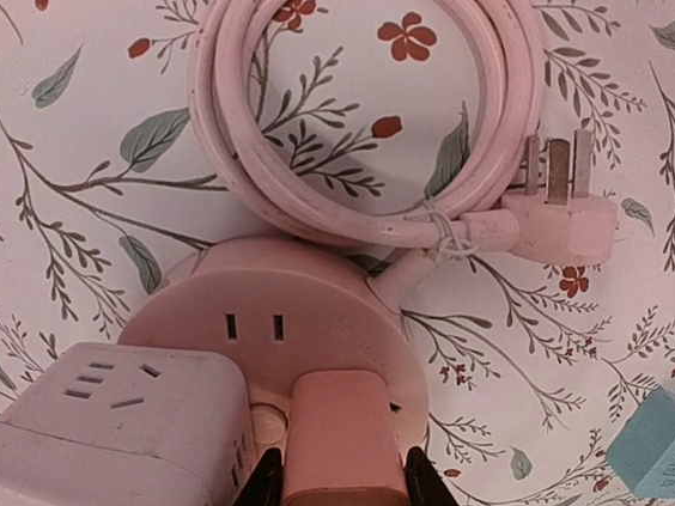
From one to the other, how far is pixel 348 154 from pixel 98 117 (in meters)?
0.08

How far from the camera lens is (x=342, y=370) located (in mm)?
105

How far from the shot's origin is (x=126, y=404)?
75mm

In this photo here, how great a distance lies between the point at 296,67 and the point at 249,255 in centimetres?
5.7

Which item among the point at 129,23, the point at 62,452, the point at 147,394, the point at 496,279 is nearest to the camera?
the point at 62,452

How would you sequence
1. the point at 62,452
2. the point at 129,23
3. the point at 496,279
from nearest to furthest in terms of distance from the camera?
the point at 62,452 < the point at 129,23 < the point at 496,279

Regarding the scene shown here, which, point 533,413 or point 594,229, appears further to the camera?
point 533,413

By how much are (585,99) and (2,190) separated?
0.21m

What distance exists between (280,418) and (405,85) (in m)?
0.10

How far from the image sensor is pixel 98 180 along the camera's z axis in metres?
0.12

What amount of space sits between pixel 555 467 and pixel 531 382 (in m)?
0.07

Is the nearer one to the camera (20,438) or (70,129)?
(20,438)

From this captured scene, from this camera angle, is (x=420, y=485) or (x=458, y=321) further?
(x=458, y=321)

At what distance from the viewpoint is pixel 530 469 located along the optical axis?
16.5 cm

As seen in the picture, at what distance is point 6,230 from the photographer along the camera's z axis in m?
0.12

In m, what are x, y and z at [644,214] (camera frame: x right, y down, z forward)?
(0.121, -0.015, 0.130)

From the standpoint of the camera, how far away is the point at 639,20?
4.24 inches

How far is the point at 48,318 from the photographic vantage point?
0.437ft

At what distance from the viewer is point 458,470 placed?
161 mm

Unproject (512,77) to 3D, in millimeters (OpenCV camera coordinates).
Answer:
(55, -55, 112)

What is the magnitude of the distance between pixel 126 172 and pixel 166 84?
0.103 ft

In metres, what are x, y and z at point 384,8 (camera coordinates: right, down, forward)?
(0.014, -0.074, 0.108)

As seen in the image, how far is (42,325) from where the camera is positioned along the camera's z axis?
13.4cm
